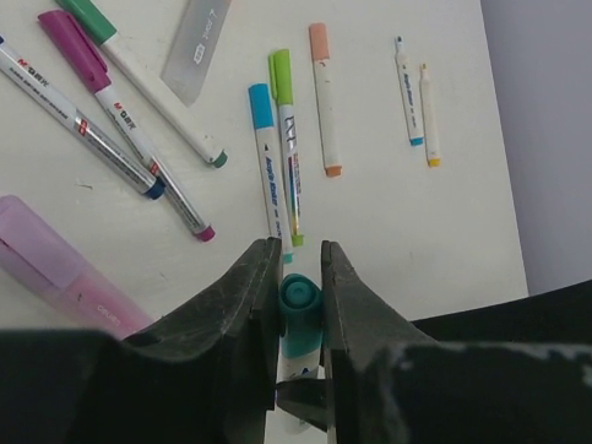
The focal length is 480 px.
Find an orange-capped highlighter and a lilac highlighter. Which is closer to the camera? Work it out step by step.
Orange-capped highlighter: pixel (193, 49), depth ≈ 27.7 cm
Lilac highlighter: pixel (7, 228), depth ≈ 19.3 cm
Compare the depths: 19.3 < 27.7
Closer: lilac highlighter
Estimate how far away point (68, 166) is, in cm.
23.0
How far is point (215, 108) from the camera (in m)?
0.30
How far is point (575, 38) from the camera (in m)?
0.66
